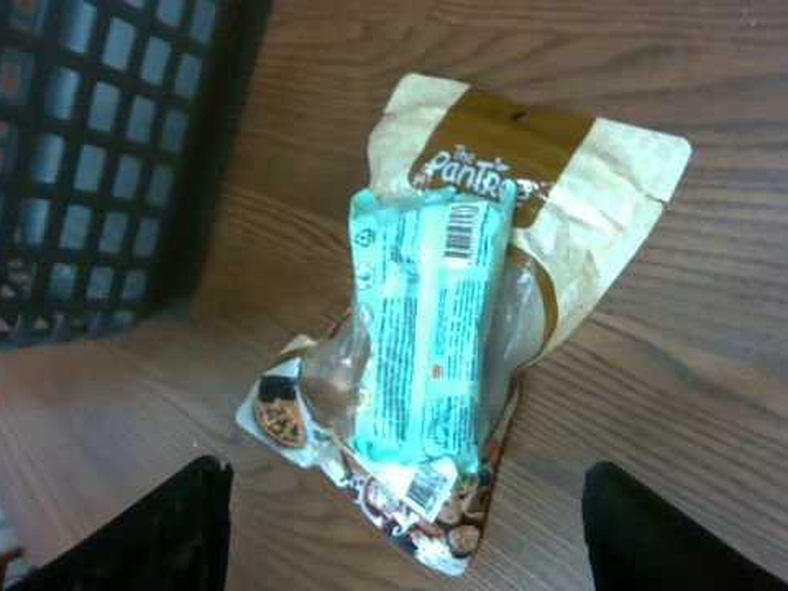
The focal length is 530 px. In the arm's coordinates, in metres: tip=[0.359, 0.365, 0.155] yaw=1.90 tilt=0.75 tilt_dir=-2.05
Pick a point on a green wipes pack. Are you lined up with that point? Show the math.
Green wipes pack: pixel (430, 238)
Where the gripper would land, going straight down: (621, 402)
Gap right in the image ≈ -0.066 m
Gap up in the image ≈ 0.070 m
Image right, in the arm's axes = (cos(yaw), sin(yaw)) = (cos(1.90), sin(1.90)) = (-0.323, 0.946)
Image up, in the arm's axes = (-sin(yaw), cos(yaw)) = (-0.946, -0.323)
Move = gap right × image right + gap up × image up = -0.066 × (-0.323, 0.946) + 0.070 × (-0.946, -0.323) = (-0.045, -0.085) m
New position = tip + move = (0.359, 0.365) + (-0.045, -0.085) = (0.314, 0.280) m
Length of the move = √((-0.045)² + (-0.085)²) = 0.096 m
Lined up (within 0.02 m)? 0.096 ≥ 0.02, so no
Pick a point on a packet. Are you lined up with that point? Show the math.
Packet: pixel (591, 169)
Where the gripper would land, going straight down: (621, 402)
Gap right in the image ≈ -0.007 m
Gap up in the image ≈ 0.101 m
Image right, in the arm's axes = (cos(yaw), sin(yaw)) = (cos(1.90), sin(1.90)) = (-0.323, 0.946)
Image up, in the arm's axes = (-sin(yaw), cos(yaw)) = (-0.946, -0.323)
Move = gap right × image right + gap up × image up = -0.007 × (-0.323, 0.946) + 0.101 × (-0.946, -0.323) = (-0.093, -0.039) m
New position = tip + move = (0.359, 0.365) + (-0.093, -0.039) = (0.266, 0.326) m
Length of the move = √((-0.093)² + (-0.039)²) = 0.101 m
Lined up (within 0.02 m)? 0.101 ≥ 0.02, so no
